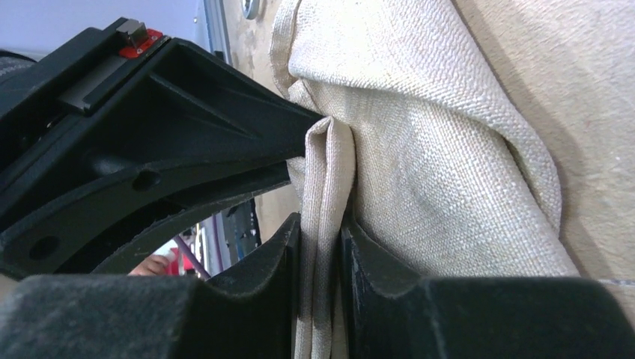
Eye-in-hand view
Looking at this photo, is pixel (222, 50) farther from the camera than pixel (475, 202)? Answer: yep
Tell me the distance from the camera to pixel (40, 48). Answer: about 532 mm
Camera distance of pixel (585, 167)? Answer: about 72 mm
Tell me how far into the scene pixel (126, 260) sits, measured from the camera. Answer: about 130 mm
Looking at this photo, what's the depth of pixel (338, 136)? Answer: about 125 mm
